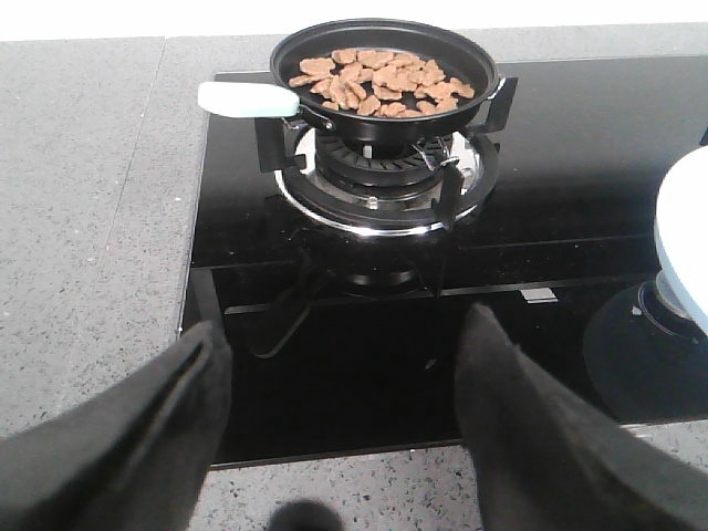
Looking at this photo, what's the depth of point (627, 17)? Maybe 0.696 meters.
Checking: how far is point (638, 240) from my camera right now? I'd say 0.397 meters.
I'd like the distance from the camera to point (375, 407). Maybe 0.299 meters.
Compute the depth of point (231, 497) in camera coordinates. It's roughly 0.266 meters from the lens.
Am I right that point (262, 179) is closer to the camera than point (326, 350), or not? Return a boolean. False
Tell me the distance from the viewpoint to point (329, 298). Roughly 0.353 meters.
Let me check the distance from point (375, 407) to point (329, 298). 0.082 meters
